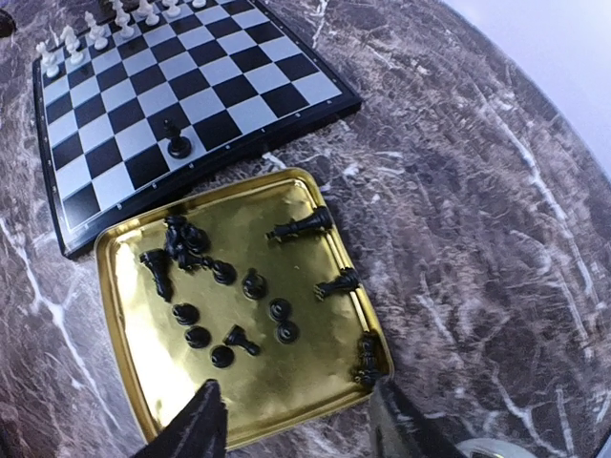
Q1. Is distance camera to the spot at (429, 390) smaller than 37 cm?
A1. yep

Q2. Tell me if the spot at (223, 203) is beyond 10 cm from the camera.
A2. yep

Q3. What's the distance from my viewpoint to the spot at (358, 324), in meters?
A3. around 0.22 m

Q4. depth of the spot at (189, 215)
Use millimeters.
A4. around 238 mm

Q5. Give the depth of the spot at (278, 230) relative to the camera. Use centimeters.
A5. around 23 cm

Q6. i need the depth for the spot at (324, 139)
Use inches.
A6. around 11 in

